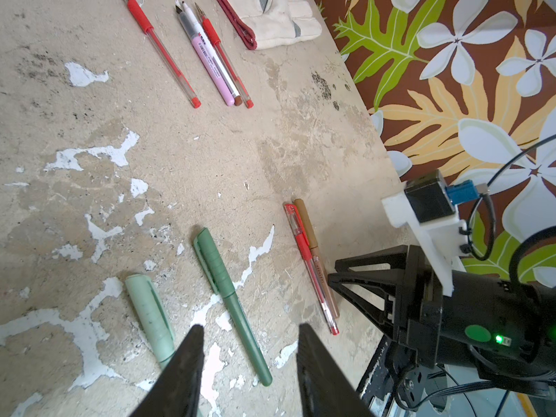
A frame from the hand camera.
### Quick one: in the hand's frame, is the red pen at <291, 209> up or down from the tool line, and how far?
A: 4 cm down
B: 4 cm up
A: 4 cm down

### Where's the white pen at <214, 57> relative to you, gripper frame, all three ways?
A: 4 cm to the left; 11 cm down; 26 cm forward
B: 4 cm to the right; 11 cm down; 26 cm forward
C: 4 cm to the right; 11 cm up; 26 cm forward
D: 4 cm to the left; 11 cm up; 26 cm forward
D: 4 cm to the left; 11 cm up; 26 cm forward

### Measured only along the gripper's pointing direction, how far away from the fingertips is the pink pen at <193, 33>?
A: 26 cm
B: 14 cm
A: 26 cm

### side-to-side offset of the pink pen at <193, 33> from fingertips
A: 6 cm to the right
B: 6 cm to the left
B: 6 cm to the left

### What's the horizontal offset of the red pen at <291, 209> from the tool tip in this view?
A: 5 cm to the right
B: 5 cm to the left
A: 5 cm to the right

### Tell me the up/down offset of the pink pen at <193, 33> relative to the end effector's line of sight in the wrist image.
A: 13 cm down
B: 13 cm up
B: 13 cm up

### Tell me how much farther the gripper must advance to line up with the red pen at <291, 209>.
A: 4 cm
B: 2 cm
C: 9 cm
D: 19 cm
D: 19 cm

